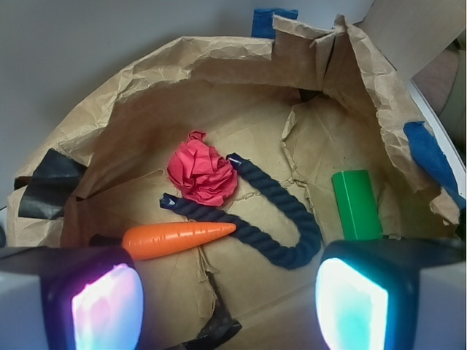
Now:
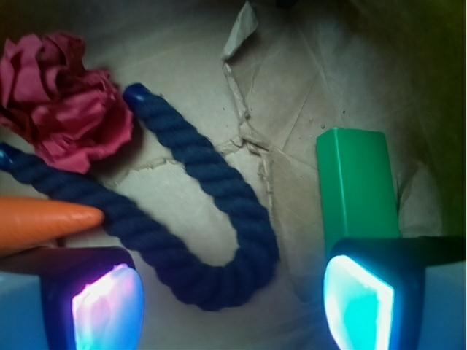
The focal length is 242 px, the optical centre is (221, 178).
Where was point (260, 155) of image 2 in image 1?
[304, 187]
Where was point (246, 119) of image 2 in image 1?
[295, 169]
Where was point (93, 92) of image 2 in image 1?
[227, 165]
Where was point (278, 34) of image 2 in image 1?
[304, 117]
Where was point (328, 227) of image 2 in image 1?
[344, 221]
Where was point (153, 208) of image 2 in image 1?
[250, 221]
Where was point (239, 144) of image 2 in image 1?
[292, 182]
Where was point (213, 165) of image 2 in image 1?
[284, 195]
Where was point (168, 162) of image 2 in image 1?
[254, 195]
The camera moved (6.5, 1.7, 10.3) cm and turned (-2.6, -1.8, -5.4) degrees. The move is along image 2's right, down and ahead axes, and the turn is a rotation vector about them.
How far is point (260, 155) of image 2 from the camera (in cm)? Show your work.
In image 1: (304, 187)
Lens distortion: small
Without the rotation = (304, 187) rotated by (2.6, 1.8, 5.4) degrees = (312, 184)
Disparity in x = 312 - 260 = 52 px
Pixels from centre = 312 - 221 = 91 px
Depth = (focal length * move right - pixels from centre * move ahead) / disparity = (242 * 6.5 - 91 * 10.3) / 52 = (1573 - 937.3) / 52 = 635.7 / 52 = 12.2 cm
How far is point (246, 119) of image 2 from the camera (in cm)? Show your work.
In image 1: (295, 169)
Lens distortion: small
Without the rotation = (295, 169) rotated by (2.6, 1.8, 5.4) degrees = (305, 165)
Disparity in x = 305 - 246 = 59 px
Pixels from centre = 305 - 221 = 84 px
Depth = (focal length * move right - pixels from centre * move ahead) / disparity = (242 * 6.5 - 84 * 10.3) / 59 = (1573 - 865.2) / 59 = 707.8 / 59 = 12.0 cm
